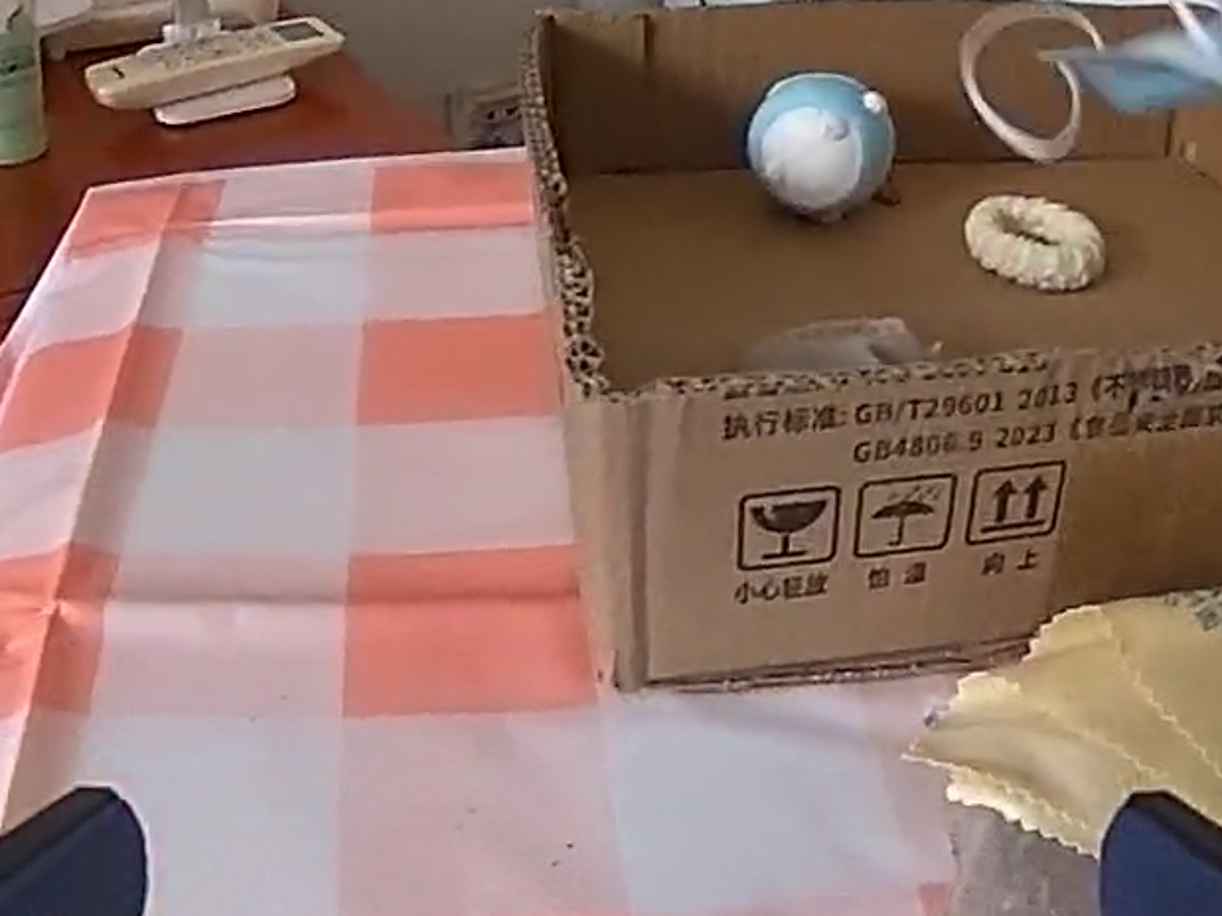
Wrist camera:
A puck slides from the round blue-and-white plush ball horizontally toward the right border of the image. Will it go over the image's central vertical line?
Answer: No
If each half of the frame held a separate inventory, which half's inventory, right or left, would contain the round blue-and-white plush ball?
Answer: Right
